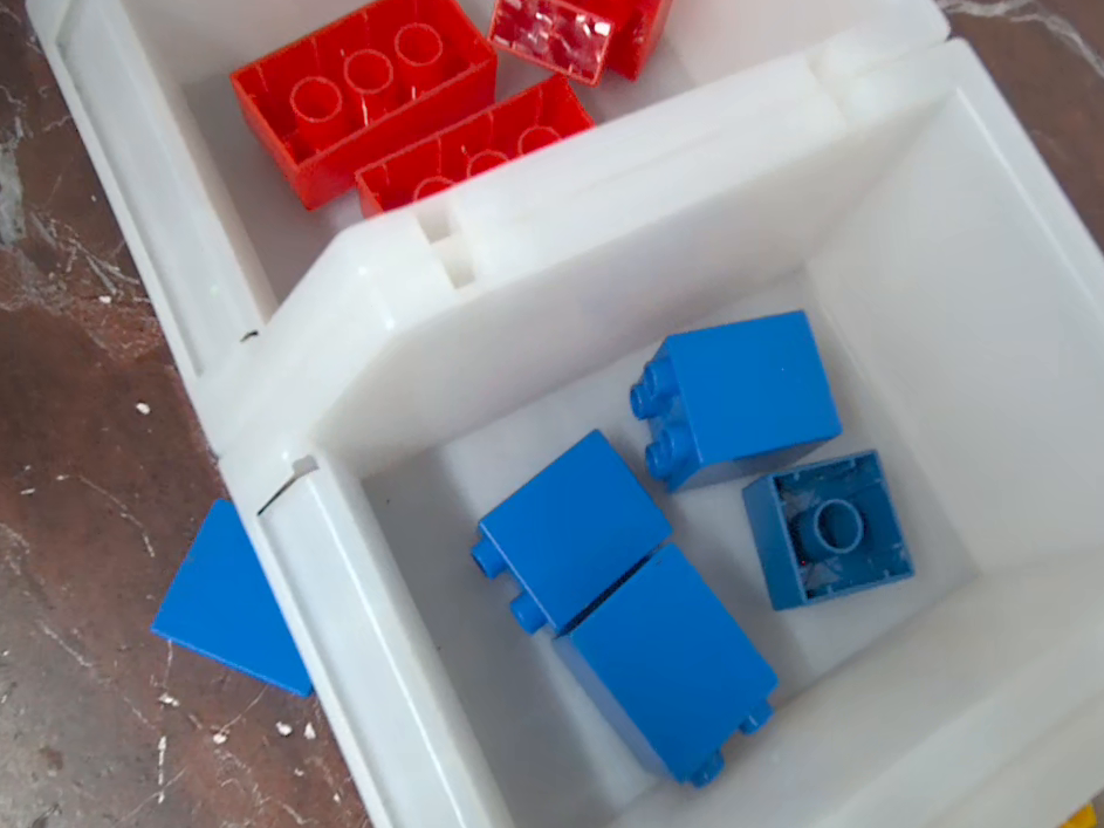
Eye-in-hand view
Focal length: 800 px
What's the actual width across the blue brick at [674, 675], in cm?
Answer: 3.5 cm.
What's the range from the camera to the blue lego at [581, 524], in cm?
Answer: 19.7 cm.
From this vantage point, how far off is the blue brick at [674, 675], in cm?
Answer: 17.6 cm.
